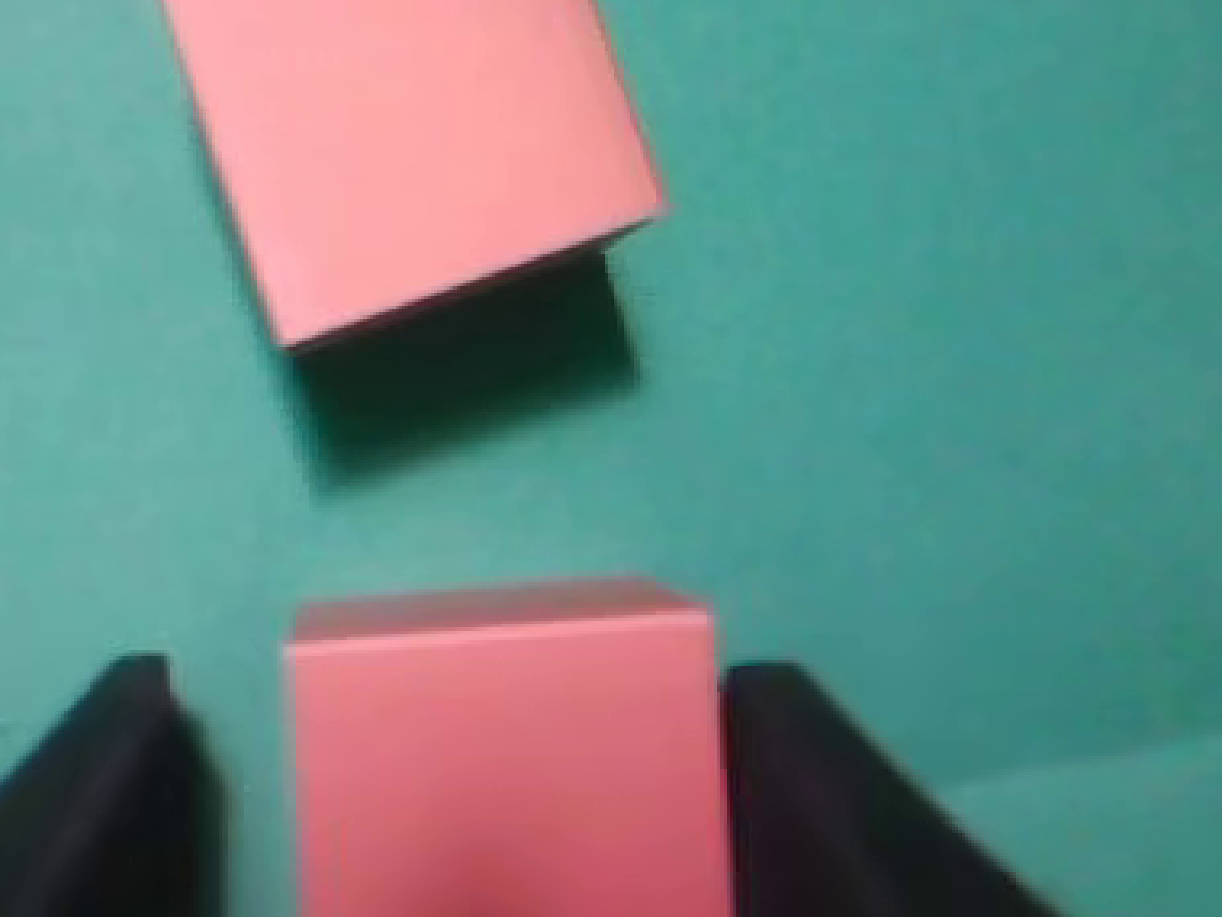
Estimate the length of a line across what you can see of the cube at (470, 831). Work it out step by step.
True size ~ 2.9 cm
Opposite edges: (299, 845), (729, 812)
Apparent size = sqrt((729 - 299)**2 + (845 - 812)**2) = 431 px
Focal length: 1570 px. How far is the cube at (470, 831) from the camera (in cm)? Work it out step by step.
Distance = focal length * true size / apparent size = 1570 * 2.9 / 431 = 10.6 cm
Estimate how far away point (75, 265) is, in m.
0.135
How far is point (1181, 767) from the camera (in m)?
0.140
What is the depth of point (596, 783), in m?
0.107
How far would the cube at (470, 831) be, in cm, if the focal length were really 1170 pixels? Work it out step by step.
Distance = focal length * true size / apparent size = 1170 * 2.9 / 431 = 7.9 cm
